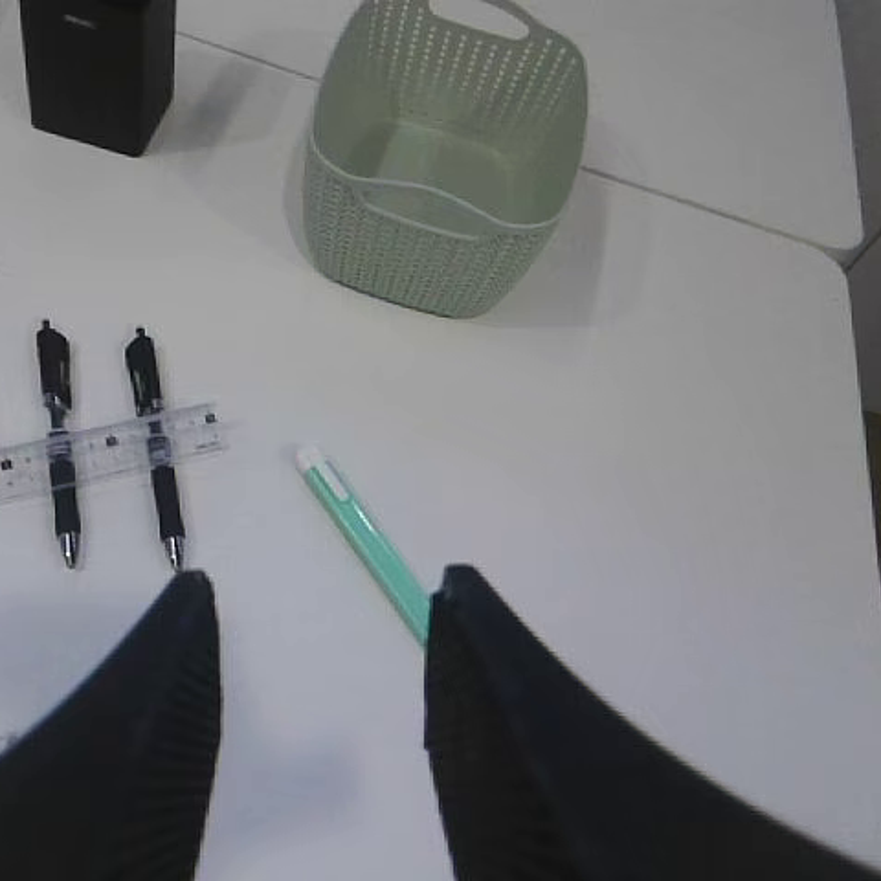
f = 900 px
Operator: Which direction, left or right, aligns the end effector with the mint-green pen?
Robot: Right
Operator: Robot, how far forward along the gripper's axis is the mint-green pen from your fingertips?
Robot: 27.2 cm
